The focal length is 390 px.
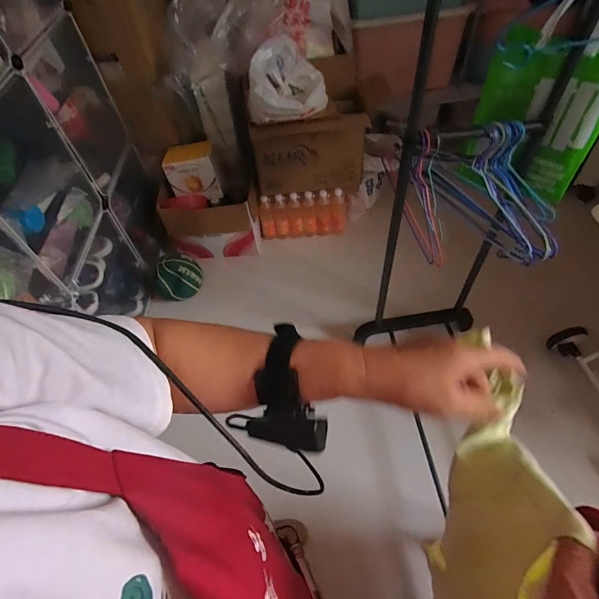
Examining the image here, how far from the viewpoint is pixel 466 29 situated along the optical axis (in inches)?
71.47

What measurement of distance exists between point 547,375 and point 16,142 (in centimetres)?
191.9

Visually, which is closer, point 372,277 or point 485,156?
point 485,156

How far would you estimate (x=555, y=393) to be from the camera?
138.9 centimetres

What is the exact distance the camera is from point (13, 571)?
0.450ft

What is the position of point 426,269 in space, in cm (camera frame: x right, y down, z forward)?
(39.4, -9.2, 119.3)

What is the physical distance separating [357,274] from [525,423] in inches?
35.93

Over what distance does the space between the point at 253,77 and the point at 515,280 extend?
4.076ft

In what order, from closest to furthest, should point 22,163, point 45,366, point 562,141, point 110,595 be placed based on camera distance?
point 110,595, point 45,366, point 562,141, point 22,163

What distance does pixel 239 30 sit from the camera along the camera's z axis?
148.5cm

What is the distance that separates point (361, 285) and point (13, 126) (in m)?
1.418

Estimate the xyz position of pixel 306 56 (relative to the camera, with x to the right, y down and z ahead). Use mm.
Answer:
(30, -969, 1540)

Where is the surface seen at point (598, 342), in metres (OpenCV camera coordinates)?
(1.019, 0.145, 1.314)

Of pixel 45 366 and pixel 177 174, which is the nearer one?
pixel 45 366

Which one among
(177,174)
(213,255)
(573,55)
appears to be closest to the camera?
(573,55)

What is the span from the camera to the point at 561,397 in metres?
1.372

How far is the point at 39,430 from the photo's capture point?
18.5 cm

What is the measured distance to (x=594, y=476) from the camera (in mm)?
1234

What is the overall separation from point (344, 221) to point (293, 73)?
0.649m

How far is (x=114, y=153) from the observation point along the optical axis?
1439mm

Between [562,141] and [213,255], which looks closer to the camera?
[562,141]

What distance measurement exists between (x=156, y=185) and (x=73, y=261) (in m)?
0.556

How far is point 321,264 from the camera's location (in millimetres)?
1887
